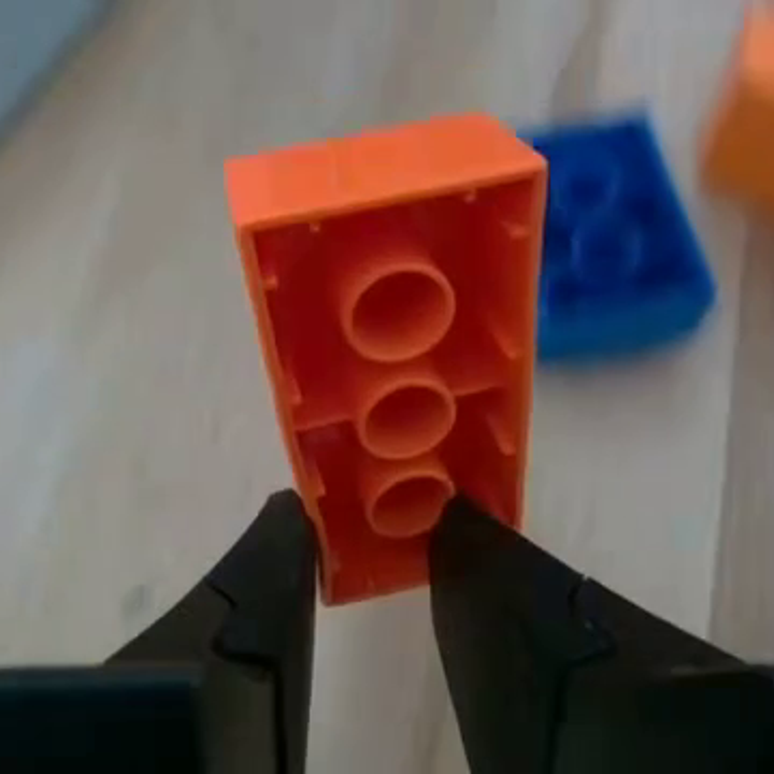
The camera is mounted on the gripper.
Q1. From the image, estimate how long the orange block near (x=388, y=342) really is. Answer in cm.
A1. approx. 5.0 centimeters

Q2. Please tell me the depth of the orange block near (x=388, y=342) as seen from the camera. Answer in cm.
A2. approx. 8.2 centimeters

Q3. the orange block near (x=388, y=342) how wide
Answer in cm.
A3. approx. 3.2 centimeters

